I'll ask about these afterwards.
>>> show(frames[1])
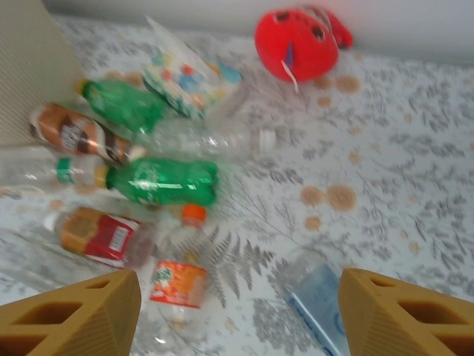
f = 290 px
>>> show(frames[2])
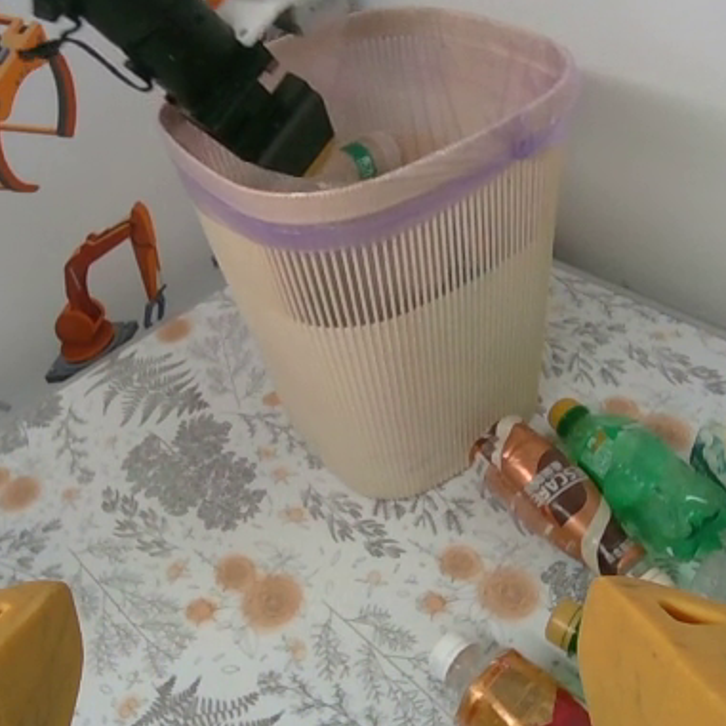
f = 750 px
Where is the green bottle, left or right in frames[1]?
left
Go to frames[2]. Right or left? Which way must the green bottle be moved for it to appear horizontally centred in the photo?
left
